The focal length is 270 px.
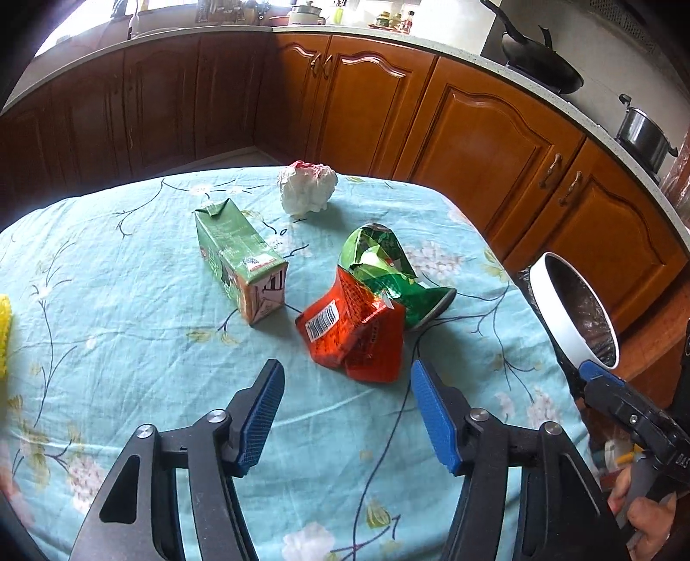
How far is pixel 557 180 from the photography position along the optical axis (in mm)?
465

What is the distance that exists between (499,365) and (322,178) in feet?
0.762

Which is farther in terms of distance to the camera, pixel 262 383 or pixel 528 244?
pixel 528 244

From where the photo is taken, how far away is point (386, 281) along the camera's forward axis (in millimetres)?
168

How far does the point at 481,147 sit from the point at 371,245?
2.058 ft

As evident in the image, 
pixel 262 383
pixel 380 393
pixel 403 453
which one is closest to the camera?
pixel 262 383

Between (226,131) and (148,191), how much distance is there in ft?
3.805

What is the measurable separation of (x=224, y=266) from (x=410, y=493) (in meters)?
0.184

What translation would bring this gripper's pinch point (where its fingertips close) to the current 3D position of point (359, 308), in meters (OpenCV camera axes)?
(0.006, -0.028, 0.004)

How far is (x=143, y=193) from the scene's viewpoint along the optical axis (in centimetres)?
23.0

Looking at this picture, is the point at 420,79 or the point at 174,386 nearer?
the point at 174,386

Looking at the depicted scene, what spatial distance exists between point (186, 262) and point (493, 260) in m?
0.329

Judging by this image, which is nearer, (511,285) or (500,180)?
(511,285)

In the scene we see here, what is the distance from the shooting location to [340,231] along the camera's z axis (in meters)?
0.258

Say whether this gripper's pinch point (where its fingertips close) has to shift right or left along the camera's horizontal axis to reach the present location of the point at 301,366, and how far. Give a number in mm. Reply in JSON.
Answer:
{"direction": "left", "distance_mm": 30}

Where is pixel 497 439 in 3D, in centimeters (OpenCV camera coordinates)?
(4.4, 4.3, 6.1)

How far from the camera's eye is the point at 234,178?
28.1 cm

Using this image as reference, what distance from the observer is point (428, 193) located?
35.5 cm

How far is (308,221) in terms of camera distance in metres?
0.255

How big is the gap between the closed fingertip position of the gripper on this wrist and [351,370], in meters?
0.034

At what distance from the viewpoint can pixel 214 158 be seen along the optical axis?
1.130 meters

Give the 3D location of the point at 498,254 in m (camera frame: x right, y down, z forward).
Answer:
(0.443, -0.119, 0.695)

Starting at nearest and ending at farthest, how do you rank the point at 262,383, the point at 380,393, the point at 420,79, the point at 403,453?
the point at 262,383 < the point at 403,453 < the point at 380,393 < the point at 420,79

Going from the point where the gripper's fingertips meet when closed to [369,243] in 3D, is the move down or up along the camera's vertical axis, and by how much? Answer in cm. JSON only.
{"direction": "up", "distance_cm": 7.2}

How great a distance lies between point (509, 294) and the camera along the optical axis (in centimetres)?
26.0

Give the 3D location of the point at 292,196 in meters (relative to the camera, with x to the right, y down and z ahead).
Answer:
(-0.053, -0.093, 0.234)

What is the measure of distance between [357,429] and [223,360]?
9.4cm
